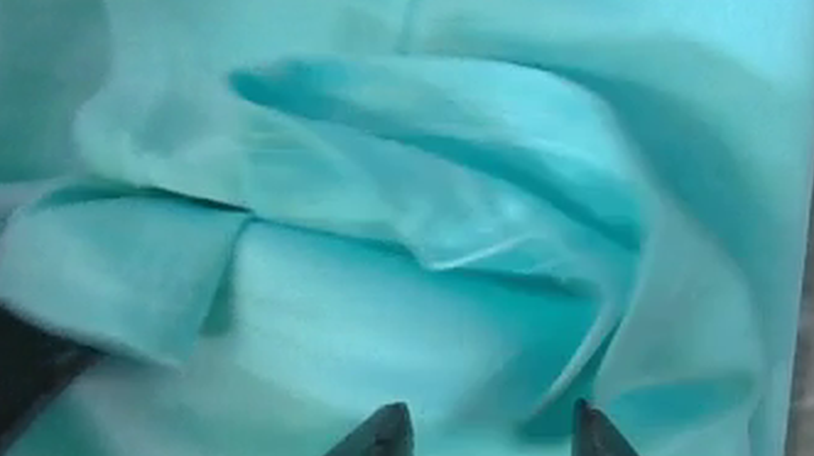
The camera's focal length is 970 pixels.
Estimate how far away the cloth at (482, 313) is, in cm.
19.9
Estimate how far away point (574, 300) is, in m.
0.182
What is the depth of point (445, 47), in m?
0.194
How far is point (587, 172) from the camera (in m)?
0.178
